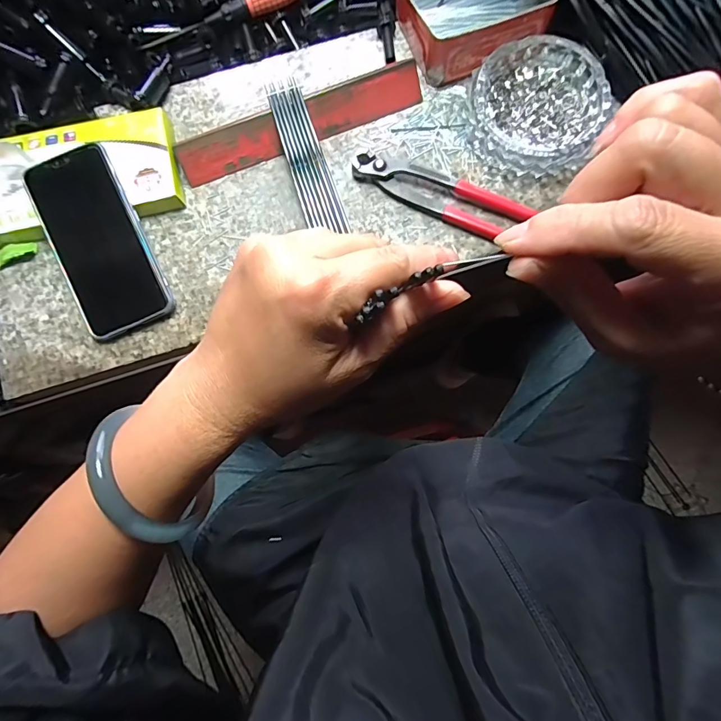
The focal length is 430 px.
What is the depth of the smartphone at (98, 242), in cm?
36.7
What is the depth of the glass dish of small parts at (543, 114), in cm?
38.1
